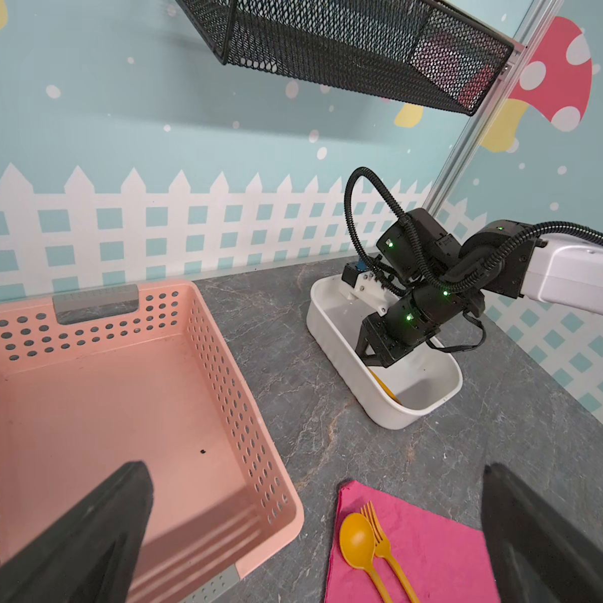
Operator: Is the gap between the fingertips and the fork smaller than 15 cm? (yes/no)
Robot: no
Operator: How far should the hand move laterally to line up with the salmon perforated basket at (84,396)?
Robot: 24.7 cm to the left
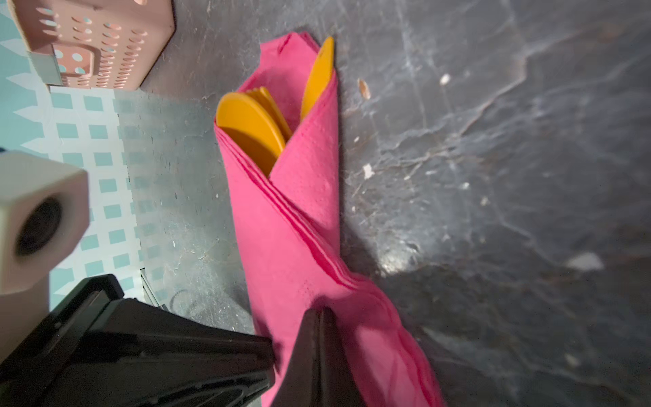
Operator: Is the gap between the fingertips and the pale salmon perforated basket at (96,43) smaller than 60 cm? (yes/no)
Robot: yes
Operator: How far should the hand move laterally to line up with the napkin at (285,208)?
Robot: 1.1 cm to the left
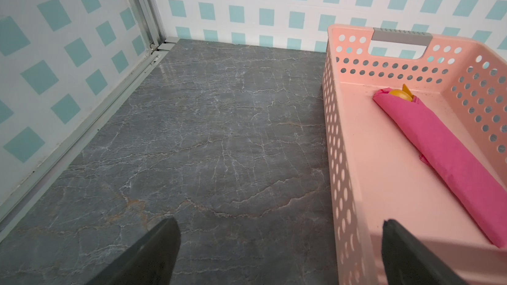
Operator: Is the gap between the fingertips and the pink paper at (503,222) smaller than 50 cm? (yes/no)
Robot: yes
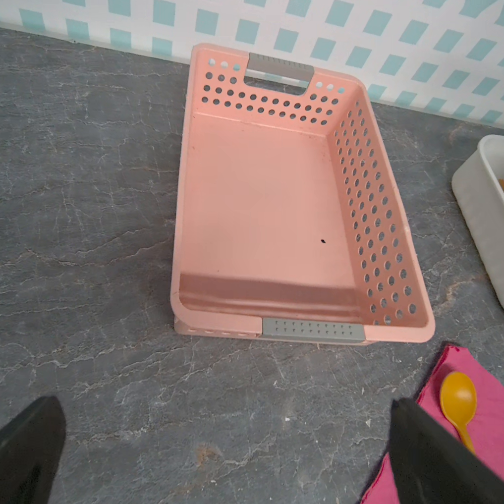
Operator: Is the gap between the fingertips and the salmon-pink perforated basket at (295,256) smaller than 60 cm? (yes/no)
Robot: yes
